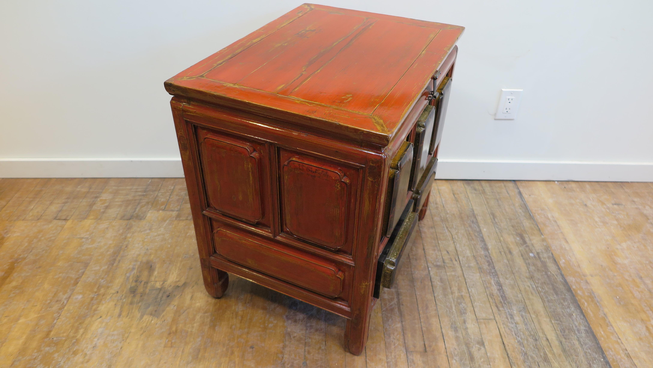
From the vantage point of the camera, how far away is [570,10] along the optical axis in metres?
1.44

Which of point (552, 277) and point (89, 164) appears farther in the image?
point (89, 164)

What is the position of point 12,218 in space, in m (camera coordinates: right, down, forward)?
(-1.10, 0.12, 1.53)

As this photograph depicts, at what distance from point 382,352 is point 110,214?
107 centimetres

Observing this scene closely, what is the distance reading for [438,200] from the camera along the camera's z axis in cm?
169

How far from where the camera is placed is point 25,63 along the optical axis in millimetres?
1513

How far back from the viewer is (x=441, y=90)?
112 cm

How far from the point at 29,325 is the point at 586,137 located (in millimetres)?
1972

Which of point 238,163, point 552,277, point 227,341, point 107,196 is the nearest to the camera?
point 238,163

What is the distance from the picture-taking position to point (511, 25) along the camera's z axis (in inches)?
57.7

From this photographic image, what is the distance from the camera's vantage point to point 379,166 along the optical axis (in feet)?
2.53

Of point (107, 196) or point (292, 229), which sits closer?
point (292, 229)

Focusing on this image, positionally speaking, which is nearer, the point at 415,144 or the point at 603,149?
the point at 415,144

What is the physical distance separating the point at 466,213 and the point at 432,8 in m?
0.73

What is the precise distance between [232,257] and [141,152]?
843 mm

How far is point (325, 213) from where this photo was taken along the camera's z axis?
88 cm

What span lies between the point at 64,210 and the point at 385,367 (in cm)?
125

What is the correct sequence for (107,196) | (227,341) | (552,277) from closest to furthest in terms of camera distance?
(227,341) < (552,277) < (107,196)

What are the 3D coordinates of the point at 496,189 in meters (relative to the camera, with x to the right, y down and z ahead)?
(0.68, 0.02, 1.75)

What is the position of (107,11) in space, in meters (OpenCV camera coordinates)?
(-0.72, -0.56, 1.43)

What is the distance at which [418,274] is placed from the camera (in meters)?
1.36

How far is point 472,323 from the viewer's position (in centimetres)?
120

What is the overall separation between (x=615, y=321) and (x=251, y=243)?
1.03 m
